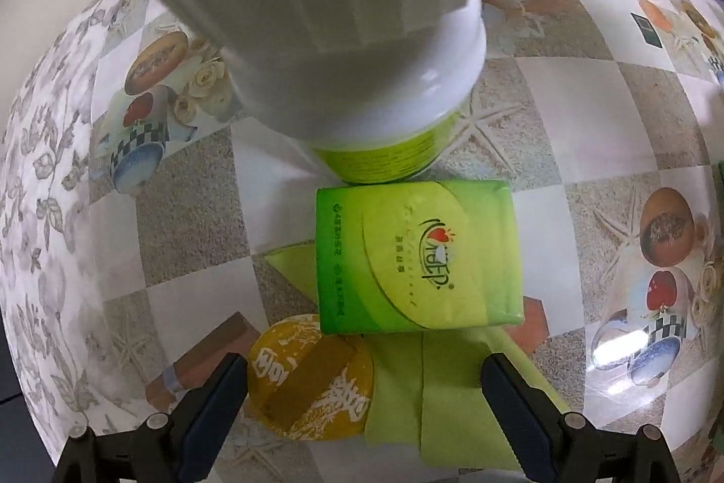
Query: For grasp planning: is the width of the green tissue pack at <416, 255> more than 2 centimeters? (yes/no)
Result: yes
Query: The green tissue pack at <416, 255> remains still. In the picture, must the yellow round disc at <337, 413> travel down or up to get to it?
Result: up
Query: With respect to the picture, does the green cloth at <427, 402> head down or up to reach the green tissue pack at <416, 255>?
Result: up
